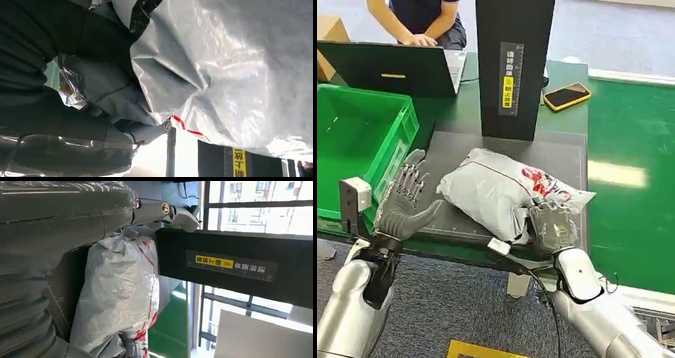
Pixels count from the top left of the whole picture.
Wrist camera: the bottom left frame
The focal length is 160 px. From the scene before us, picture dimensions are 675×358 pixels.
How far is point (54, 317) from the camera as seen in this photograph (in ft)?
0.68

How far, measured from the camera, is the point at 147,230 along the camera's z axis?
348 millimetres

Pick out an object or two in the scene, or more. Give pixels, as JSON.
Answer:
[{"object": "parcel", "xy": [118, 292]}]
